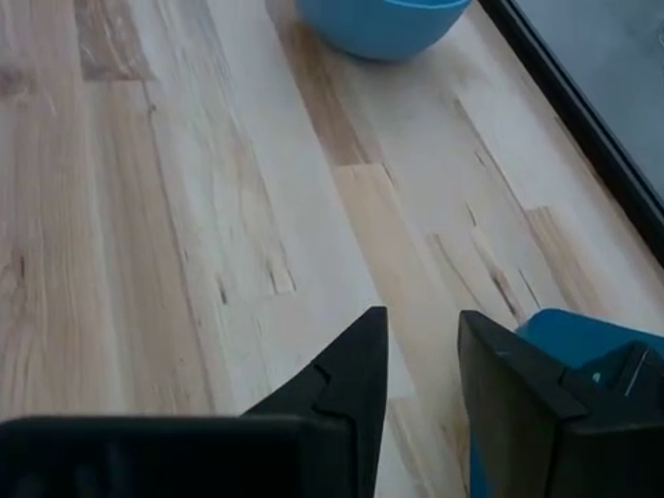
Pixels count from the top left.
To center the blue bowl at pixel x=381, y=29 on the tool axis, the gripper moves 1.3 cm left and 9.1 cm up.
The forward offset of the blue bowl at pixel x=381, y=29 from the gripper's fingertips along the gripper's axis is 24.5 cm.
